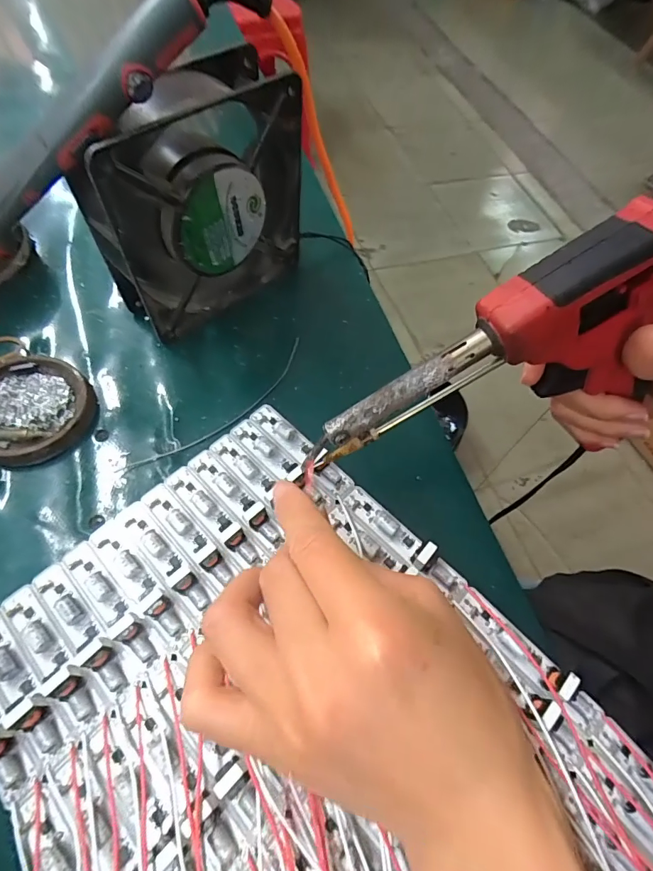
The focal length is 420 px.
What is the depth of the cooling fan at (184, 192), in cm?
24.9
